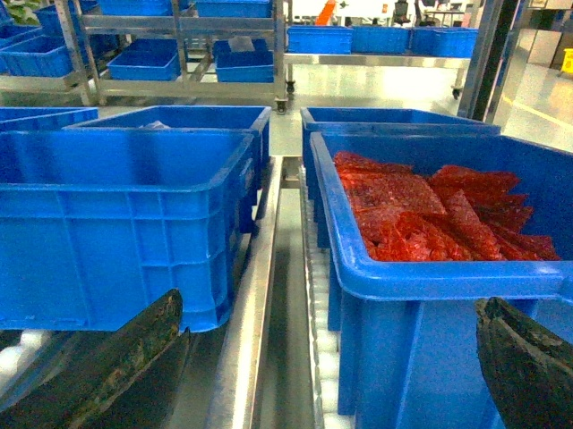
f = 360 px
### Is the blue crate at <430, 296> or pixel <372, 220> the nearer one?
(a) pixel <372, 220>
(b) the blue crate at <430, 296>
(b)

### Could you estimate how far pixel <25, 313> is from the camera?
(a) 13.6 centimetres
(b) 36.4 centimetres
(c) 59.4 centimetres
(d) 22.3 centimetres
(b)

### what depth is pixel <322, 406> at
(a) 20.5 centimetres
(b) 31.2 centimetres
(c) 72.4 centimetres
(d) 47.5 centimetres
(b)

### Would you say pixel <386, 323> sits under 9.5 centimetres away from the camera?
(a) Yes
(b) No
(b)

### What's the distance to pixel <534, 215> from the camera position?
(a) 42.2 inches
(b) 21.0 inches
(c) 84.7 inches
(b)

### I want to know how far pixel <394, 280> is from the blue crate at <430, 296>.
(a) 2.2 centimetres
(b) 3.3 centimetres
(a)

